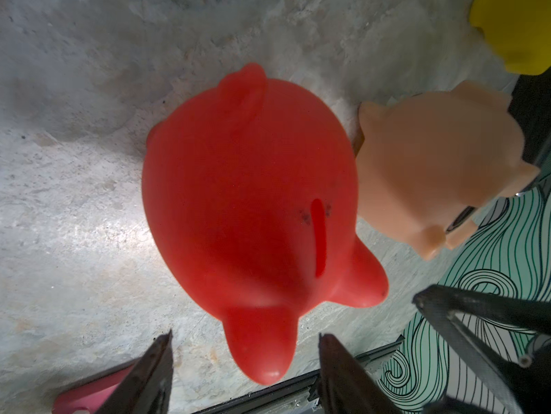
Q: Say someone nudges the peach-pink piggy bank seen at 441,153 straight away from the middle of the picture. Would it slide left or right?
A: right
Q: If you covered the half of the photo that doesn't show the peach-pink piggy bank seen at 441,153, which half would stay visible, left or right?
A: right
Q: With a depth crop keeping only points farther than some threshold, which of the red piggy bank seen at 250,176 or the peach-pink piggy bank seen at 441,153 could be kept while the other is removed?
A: the peach-pink piggy bank
